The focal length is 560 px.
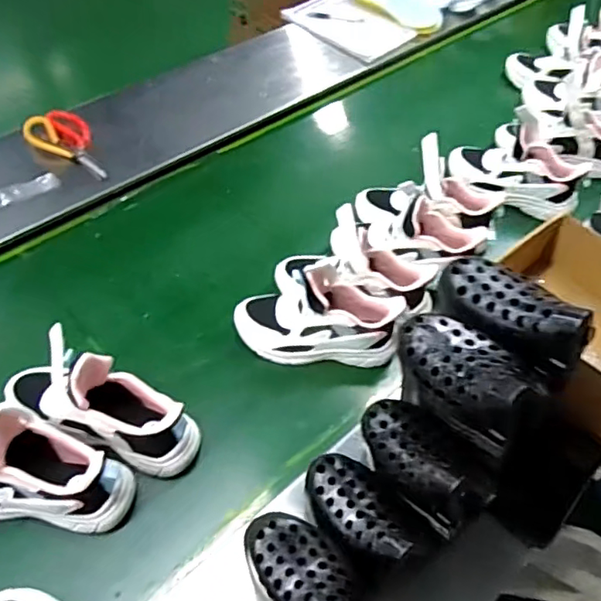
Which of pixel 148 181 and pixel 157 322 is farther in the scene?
pixel 148 181

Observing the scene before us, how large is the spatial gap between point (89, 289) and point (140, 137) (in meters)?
0.36

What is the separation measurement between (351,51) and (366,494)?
3.286ft

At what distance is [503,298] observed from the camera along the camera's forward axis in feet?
1.85

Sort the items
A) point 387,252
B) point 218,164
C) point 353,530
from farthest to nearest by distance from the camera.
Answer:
point 218,164 > point 387,252 > point 353,530

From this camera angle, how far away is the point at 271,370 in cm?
76.4

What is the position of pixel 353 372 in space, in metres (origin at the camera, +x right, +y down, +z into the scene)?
(0.072, 0.099, 0.771)

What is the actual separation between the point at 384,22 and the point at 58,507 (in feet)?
3.94

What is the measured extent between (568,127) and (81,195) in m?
0.87

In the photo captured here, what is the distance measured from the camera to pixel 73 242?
88.9 cm

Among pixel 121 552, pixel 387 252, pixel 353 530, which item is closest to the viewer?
pixel 353 530

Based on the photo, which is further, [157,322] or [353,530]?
[157,322]

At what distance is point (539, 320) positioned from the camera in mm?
535

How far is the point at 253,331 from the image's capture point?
2.563 feet

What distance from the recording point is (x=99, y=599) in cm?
64.3

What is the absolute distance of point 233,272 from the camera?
0.90 metres

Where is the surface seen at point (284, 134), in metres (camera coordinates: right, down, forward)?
(-0.034, -0.345, 1.172)

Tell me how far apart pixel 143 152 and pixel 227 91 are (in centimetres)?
25.5

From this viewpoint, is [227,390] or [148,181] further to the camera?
[148,181]

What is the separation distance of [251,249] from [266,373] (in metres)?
0.27

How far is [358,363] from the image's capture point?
29.78 inches

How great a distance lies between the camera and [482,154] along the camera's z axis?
1.02 metres

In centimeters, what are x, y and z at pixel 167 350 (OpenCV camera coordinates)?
(-18.3, 6.9, 76.6)
